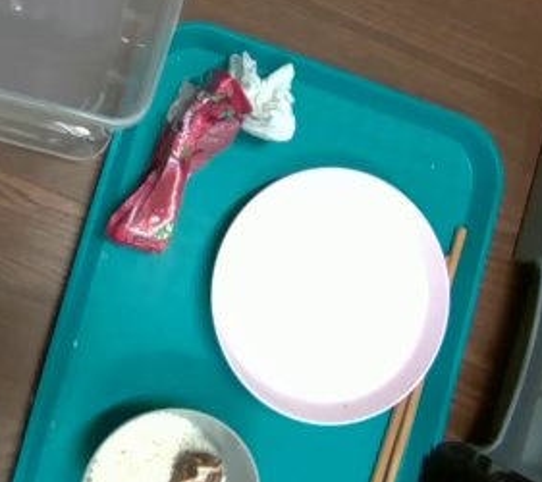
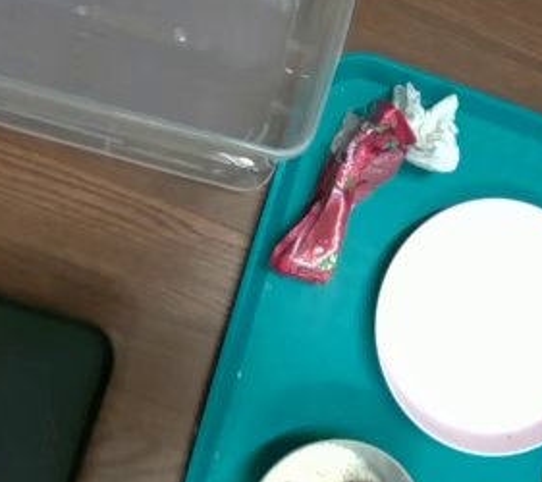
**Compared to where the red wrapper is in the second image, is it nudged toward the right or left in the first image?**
left

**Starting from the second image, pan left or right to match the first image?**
right

